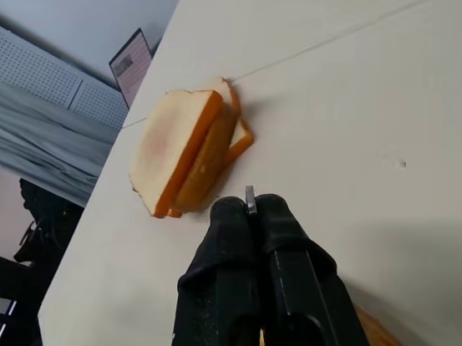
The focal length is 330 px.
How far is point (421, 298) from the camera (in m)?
0.120
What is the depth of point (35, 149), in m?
1.196
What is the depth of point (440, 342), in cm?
11.1
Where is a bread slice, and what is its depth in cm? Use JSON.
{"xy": [179, 123], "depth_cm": 27.8}
